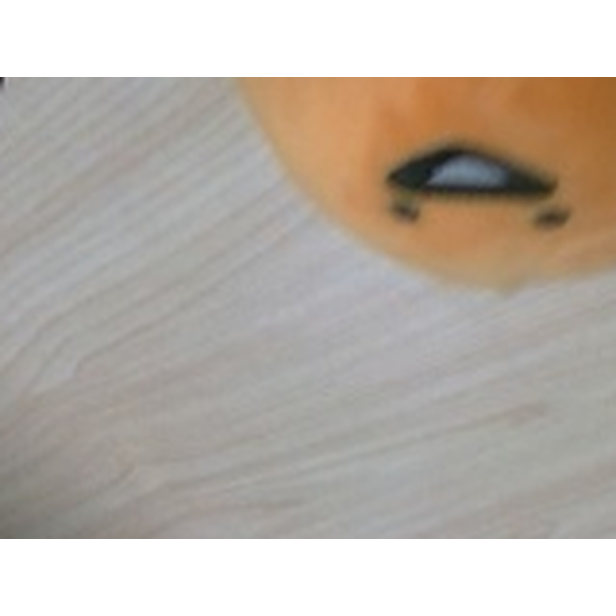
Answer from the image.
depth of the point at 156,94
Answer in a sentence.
It's roughly 25.7 cm from the lens.
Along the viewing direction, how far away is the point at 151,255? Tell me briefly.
Depth: 29.7 cm.
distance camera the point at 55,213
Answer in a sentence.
I'd say 29.8 cm.
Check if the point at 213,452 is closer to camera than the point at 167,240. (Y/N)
N
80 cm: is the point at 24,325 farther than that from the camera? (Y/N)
N
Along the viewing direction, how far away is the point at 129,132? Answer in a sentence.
Its depth is about 26.8 cm.
